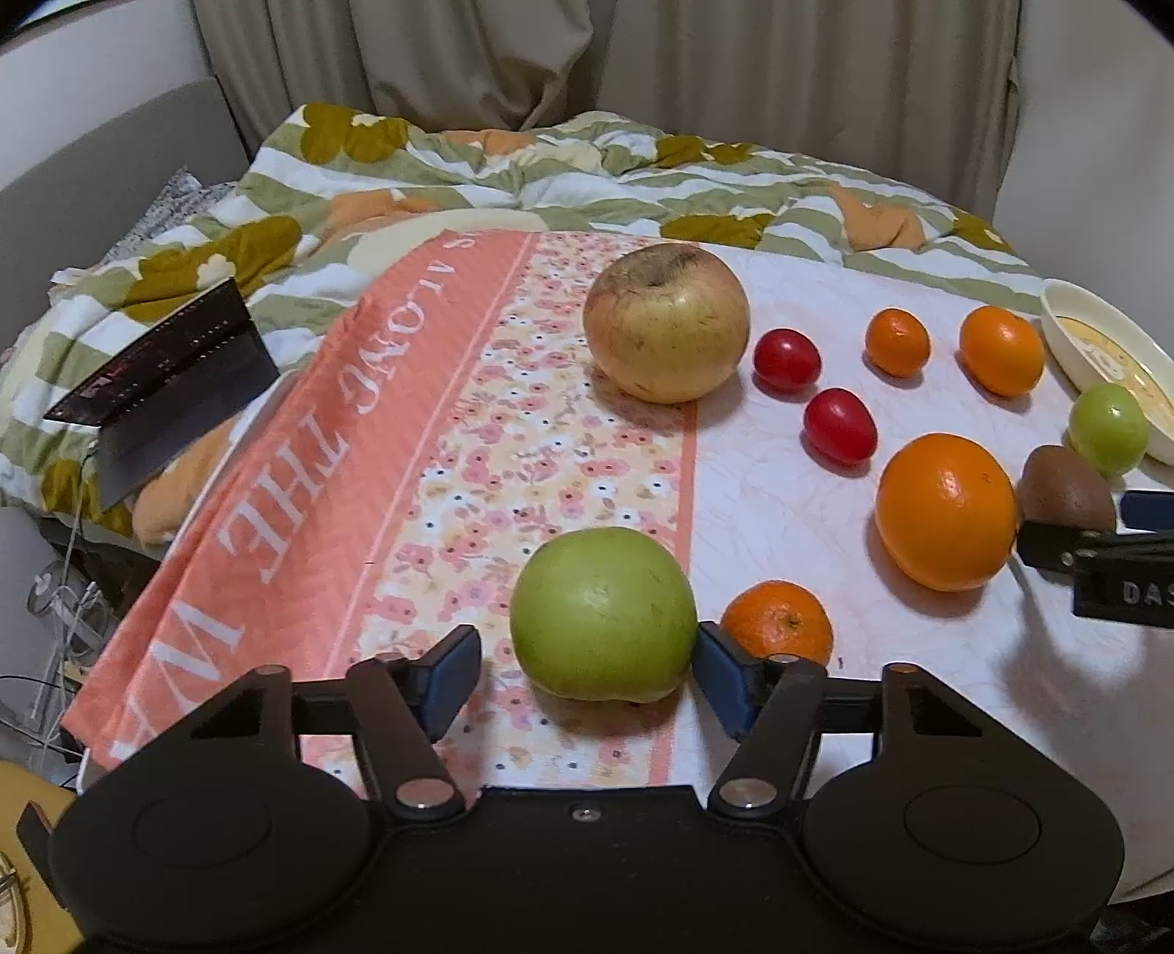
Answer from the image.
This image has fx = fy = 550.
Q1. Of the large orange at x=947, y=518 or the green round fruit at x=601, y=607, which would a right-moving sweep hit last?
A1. the large orange

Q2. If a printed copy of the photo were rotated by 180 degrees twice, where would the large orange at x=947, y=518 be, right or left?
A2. right

